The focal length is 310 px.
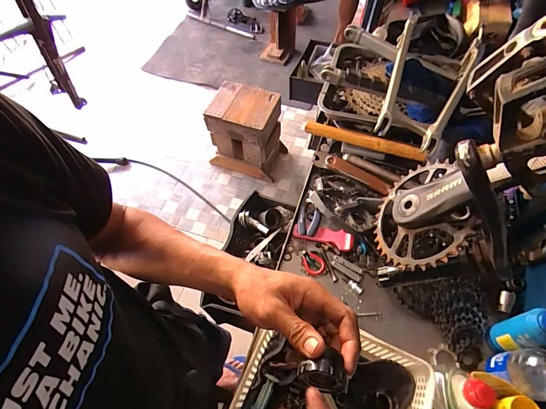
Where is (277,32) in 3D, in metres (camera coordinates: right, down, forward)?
(0.029, -1.174, 2.124)

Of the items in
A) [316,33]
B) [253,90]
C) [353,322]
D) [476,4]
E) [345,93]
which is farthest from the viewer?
[316,33]

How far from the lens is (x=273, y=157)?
6.002 ft

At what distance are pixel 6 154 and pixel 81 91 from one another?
8.588 ft

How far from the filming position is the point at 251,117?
143.8 cm

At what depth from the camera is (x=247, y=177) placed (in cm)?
173.9

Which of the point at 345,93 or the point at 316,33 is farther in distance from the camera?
the point at 316,33

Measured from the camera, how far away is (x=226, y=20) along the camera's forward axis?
2.48 meters

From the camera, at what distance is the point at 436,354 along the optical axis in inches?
20.76

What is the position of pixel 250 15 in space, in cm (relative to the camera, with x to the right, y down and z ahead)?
(-17.4, -147.2, 242.6)

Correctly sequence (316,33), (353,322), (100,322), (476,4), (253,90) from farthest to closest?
(316,33), (253,90), (476,4), (353,322), (100,322)

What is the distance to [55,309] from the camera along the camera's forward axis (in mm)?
220

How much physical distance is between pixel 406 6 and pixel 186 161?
1260mm

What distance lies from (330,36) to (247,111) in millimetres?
1216

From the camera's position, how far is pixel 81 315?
0.791ft

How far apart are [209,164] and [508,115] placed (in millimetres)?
1675

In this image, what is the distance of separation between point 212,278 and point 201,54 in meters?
2.35

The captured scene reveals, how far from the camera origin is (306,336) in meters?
0.28

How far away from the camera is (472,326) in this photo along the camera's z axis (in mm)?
524

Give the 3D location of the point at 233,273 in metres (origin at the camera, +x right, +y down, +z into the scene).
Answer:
(-0.044, 0.076, 0.343)

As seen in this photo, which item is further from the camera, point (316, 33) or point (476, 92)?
point (316, 33)

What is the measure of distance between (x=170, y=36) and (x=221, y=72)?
55.7cm

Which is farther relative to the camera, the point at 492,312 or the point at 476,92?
the point at 492,312
